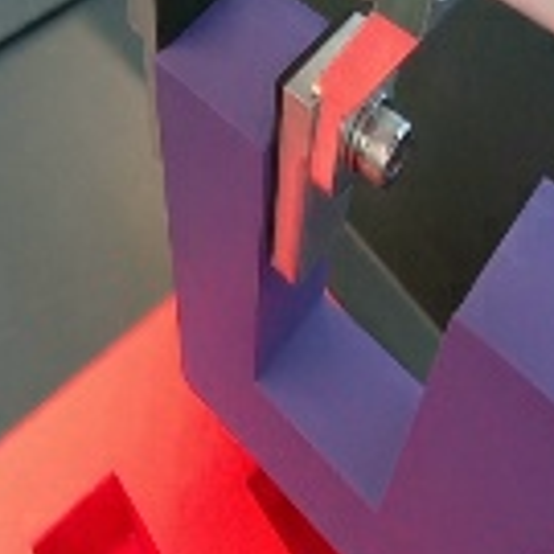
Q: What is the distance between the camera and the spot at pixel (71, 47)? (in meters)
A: 0.394
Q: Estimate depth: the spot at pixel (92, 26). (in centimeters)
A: 40.4
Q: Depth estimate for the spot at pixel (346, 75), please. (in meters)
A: 0.113
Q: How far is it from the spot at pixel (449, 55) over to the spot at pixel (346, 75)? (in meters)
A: 0.181
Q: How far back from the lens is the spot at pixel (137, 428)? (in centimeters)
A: 22.6
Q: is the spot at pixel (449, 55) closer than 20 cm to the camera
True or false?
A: False.
